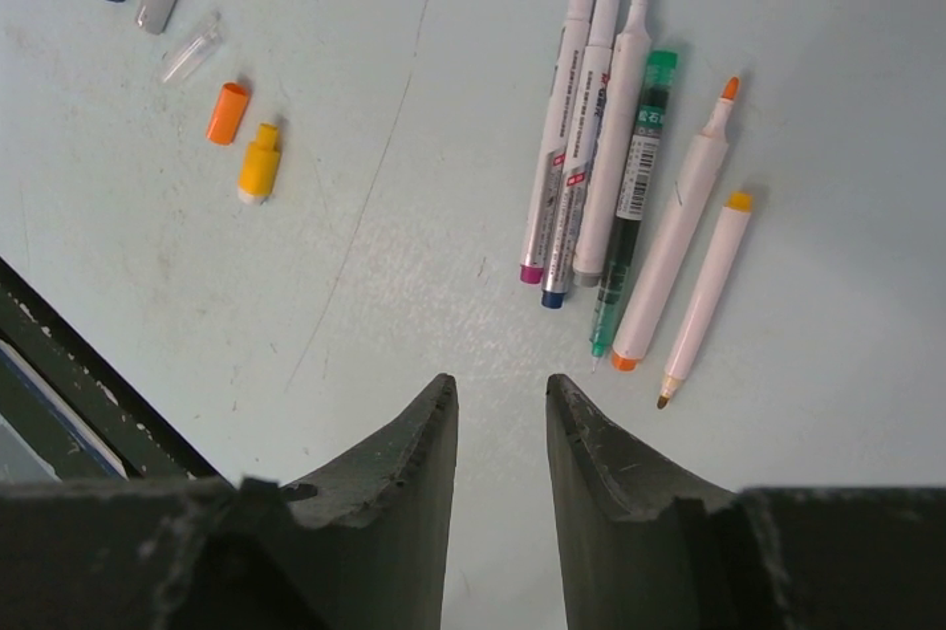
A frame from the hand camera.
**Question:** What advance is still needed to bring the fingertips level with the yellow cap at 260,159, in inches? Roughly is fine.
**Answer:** 6 inches

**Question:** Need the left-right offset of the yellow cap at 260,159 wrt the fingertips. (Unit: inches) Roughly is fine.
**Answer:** left 5 inches

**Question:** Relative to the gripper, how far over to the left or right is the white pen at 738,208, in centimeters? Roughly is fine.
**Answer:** right 8 centimeters

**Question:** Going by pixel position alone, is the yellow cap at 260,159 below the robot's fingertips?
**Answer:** no

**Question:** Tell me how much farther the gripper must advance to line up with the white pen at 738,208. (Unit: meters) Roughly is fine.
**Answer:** 0.07 meters

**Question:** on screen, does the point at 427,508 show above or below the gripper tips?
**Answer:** below

